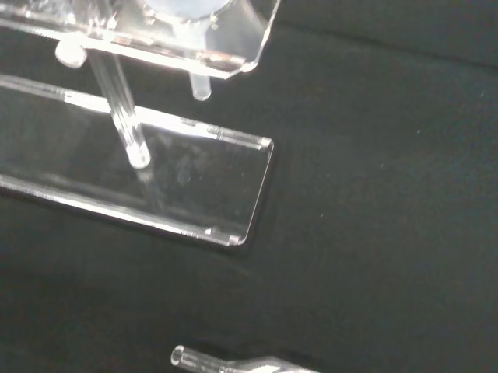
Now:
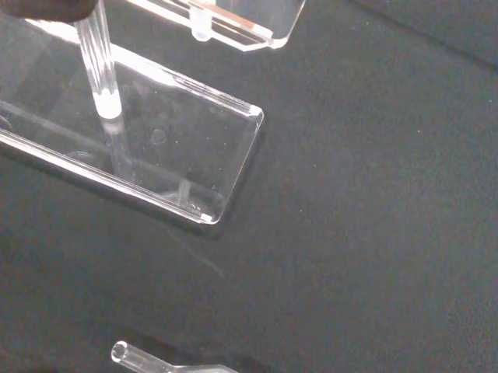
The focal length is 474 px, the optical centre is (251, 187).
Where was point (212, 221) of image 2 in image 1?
[239, 241]
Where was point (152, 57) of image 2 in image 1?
[171, 111]
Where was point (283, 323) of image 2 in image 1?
[320, 320]
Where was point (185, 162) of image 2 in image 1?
[211, 192]
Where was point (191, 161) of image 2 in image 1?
[216, 190]
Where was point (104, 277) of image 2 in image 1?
[155, 300]
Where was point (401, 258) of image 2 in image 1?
[421, 246]
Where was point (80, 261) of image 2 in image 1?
[133, 290]
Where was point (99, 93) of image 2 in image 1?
[129, 146]
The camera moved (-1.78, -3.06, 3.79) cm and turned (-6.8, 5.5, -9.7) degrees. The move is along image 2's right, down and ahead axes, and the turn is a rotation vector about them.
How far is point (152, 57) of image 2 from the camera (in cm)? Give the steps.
In image 1: (171, 111)
Lens distortion: small
Corrected for the turn = (171, 111) rotated by (6.8, -5.5, 9.7) degrees = (140, 33)
Shift in y = 33 − 57 = -24 px
Pixels from centre = 33 − 187 = -154 px
Depth = (focal length × move down − pixels from centre × move ahead) ÷ shift = (474 × (-3.06) − (-154) × 3.79) ÷ (-24) = (-1450.44 − (-583.66)) ÷ (-24) = -866.78 ÷ (-24) = 36.1 cm
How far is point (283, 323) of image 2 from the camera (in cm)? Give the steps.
In image 1: (320, 320)
Lens distortion: small
Corrected for the turn = (320, 320) rotated by (6.8, -5.5, 9.7) degrees = (255, 266)
Shift in y = 266 − 323 = -57 px
Pixels from centre = 266 − 187 = 79 px
Depth = (focal length × move down − pixels from centre × move ahead) ÷ shift = (474 × (-3.06) − 79 × 3.79) ÷ (-57) = (-1450.44 − 299.41) ÷ (-57) = -1749.85 ÷ (-57) = 30.7 cm
